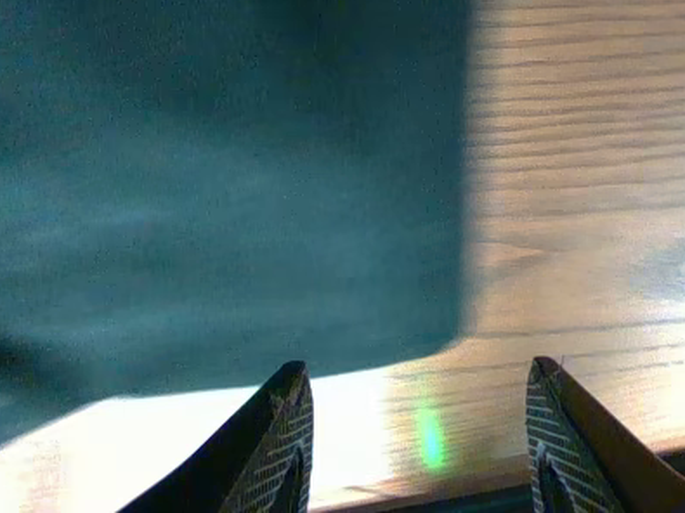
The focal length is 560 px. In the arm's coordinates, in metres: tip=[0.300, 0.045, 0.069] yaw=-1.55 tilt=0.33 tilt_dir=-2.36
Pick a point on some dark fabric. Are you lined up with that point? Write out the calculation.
Dark fabric: pixel (169, 59)
Spot straight below the gripper: (350, 145)
Offset right in the image ~ -0.041 m
Offset up in the image ~ 0.030 m
Image right, in the arm's axes = (cos(yaw), sin(yaw)) = (cos(-1.55), sin(-1.55)) = (0.021, -1.000)
Image up, in the arm's axes = (-sin(yaw), cos(yaw)) = (1.000, 0.021)
Move = offset right * image right + offset up * image up = -0.041 * (0.021, -1.000) + 0.030 * (1.000, 0.021) = (0.029, 0.042) m
Goal = tip + move = (0.300, 0.045) + (0.029, 0.042) = (0.329, 0.087) m
Length of the move = sqrt(0.029**2 + 0.042**2) = 0.051 m
Lined up (within 0.02 m)? 0.051 >= 0.02, so no
